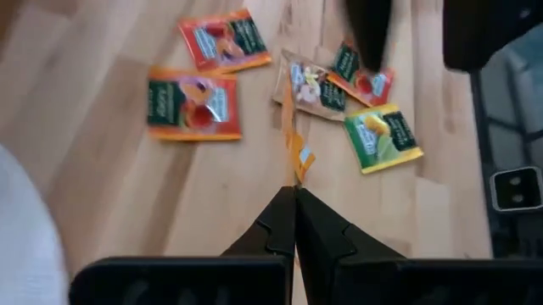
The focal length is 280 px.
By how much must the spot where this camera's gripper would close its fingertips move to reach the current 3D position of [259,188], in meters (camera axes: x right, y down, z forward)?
(-0.022, 0.009, 0.122)

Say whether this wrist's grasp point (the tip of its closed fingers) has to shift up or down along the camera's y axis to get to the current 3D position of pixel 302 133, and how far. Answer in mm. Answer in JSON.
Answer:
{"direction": "up", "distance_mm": 39}

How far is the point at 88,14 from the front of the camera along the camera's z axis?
237mm

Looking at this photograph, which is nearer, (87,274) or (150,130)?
(87,274)

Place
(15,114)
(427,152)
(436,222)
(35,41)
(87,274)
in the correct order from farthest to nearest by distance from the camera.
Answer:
1. (427,152)
2. (436,222)
3. (35,41)
4. (15,114)
5. (87,274)

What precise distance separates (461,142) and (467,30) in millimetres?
311

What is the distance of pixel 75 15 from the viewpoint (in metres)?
0.233

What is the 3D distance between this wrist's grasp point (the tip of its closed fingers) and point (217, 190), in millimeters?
125

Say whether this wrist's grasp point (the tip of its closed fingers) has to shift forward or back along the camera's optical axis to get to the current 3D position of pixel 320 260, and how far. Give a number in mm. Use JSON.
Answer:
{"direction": "back", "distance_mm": 39}

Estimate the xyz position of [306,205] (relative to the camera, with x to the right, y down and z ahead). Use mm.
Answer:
(11, 16, 88)

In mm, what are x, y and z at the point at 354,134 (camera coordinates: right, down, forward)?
(81, -21, 275)

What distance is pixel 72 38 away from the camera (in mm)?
226

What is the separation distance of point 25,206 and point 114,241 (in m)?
0.060

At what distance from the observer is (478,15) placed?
0.066 m

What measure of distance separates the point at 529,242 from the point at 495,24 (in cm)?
30.5

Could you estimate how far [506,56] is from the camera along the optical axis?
205.6 centimetres

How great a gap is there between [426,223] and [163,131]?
26.0cm

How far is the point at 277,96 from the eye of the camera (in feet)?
0.863

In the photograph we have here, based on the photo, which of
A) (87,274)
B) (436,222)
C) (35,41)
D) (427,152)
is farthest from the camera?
(427,152)

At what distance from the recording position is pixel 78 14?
0.768 ft

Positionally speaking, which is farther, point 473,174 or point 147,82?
point 473,174

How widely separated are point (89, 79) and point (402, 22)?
0.372m

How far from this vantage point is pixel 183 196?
212mm

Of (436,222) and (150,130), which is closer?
(150,130)

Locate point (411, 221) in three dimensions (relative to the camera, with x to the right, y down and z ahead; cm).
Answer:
(13.5, 6.5, 26.7)

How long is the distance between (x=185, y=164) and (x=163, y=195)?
1.14 inches

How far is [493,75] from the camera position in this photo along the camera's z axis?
1927 mm
